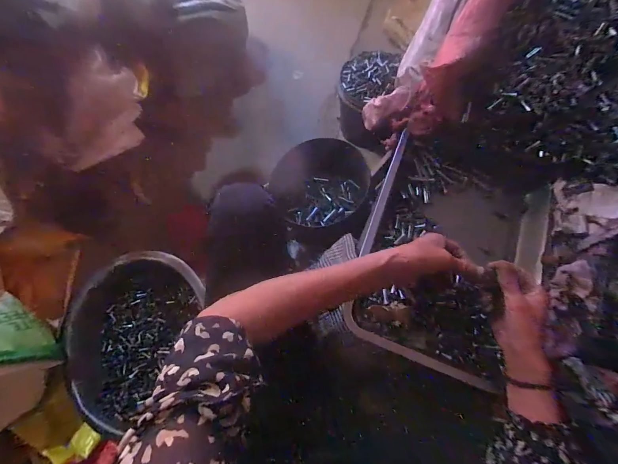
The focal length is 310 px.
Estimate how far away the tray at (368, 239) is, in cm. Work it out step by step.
Edge pixels: (549, 189), (474, 387)
Physical span: about 34.6 cm
Span in pixels = sqrt((549 - 474)^2 + (387 - 189)^2) = 212 px
Depth = focal length * physical span / span in pixels = 310 * 34.6 / 212 = 50.6 cm
